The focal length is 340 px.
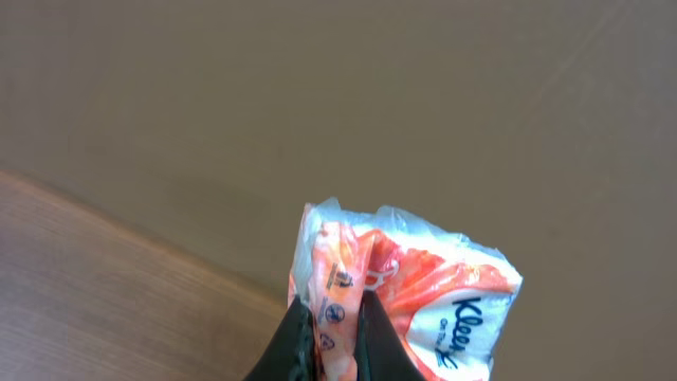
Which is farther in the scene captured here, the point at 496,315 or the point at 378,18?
the point at 378,18

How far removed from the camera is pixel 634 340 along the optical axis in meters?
0.306

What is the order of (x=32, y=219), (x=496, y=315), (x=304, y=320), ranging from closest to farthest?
(x=304, y=320) → (x=496, y=315) → (x=32, y=219)

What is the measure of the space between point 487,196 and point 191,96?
0.776ft

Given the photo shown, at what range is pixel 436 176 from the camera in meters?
0.258

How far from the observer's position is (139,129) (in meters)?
0.284

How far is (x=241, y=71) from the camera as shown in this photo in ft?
0.798

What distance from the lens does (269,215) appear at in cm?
30.7

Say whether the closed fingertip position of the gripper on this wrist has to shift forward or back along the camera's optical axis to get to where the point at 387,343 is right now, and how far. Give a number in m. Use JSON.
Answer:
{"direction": "back", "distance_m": 0.026}

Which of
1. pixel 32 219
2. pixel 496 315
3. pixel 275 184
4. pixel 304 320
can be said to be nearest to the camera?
pixel 304 320

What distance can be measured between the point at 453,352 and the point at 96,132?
1.065ft

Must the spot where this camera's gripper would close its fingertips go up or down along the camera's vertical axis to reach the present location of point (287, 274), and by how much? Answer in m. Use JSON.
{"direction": "down", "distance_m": 0.049}

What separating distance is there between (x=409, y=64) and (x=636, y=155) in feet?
0.531

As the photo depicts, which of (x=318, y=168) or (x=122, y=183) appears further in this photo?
(x=122, y=183)

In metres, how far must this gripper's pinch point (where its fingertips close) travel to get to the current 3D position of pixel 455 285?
0.036

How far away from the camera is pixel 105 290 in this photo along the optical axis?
0.949 feet

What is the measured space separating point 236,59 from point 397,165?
0.454 ft

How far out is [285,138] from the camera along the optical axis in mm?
265

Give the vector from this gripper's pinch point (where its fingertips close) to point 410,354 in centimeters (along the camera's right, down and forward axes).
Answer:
(2.2, 1.4, 0.5)

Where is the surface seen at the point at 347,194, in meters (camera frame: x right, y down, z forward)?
(0.007, 0.002, 0.281)

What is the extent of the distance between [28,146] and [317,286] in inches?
14.54

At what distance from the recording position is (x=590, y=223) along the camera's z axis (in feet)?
0.838

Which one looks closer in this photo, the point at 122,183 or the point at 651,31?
the point at 651,31

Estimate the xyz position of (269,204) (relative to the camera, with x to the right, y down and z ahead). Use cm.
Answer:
(-6.1, 1.2, 30.0)

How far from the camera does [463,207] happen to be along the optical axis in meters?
0.268

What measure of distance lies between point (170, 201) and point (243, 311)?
12.5 cm

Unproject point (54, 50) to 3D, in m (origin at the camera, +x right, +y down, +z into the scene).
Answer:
(-0.218, -0.108, 0.260)
